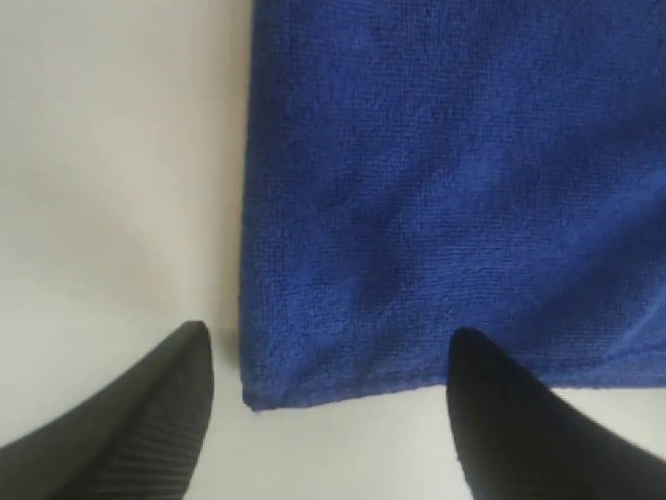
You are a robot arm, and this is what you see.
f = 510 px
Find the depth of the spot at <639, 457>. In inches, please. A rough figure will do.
3

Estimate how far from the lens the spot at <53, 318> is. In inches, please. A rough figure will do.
5

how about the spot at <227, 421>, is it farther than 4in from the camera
yes

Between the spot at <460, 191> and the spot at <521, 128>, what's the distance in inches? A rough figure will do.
1

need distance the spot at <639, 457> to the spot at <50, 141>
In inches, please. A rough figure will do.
5

